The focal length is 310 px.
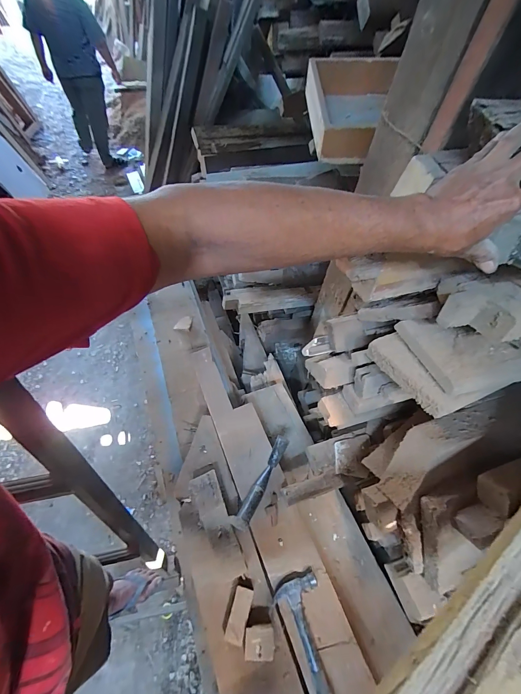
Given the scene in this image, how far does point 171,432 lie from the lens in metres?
2.143

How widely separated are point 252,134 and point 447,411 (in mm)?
1899

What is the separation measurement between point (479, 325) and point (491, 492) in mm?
256

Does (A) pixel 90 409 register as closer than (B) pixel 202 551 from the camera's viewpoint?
No

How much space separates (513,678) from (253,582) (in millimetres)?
530

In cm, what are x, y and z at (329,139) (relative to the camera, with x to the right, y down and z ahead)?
(16.3, -48.7, 72.3)

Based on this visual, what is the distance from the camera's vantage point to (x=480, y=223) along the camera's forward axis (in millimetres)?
312

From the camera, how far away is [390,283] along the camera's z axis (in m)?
0.489

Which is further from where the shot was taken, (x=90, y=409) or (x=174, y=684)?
(x=90, y=409)

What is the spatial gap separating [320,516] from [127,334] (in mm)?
2146

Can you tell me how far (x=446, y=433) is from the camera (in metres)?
0.562

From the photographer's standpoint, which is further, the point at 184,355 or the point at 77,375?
the point at 77,375

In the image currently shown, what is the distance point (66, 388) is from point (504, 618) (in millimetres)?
2617

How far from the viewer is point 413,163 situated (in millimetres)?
471

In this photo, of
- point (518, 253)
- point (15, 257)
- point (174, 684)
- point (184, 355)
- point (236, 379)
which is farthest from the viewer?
point (174, 684)

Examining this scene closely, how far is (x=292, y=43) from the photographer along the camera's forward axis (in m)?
2.061

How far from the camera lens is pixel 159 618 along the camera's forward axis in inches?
64.15

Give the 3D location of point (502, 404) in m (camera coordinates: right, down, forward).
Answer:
(0.483, 0.114, 0.616)

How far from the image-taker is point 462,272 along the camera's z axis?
52.7 cm

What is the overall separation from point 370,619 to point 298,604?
190 mm

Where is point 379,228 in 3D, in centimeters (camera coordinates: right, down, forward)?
(11.3, -11.3, 29.3)

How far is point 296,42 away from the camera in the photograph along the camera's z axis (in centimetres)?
203.9

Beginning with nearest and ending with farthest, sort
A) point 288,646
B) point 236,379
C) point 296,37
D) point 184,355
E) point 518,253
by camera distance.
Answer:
point 518,253
point 288,646
point 184,355
point 236,379
point 296,37
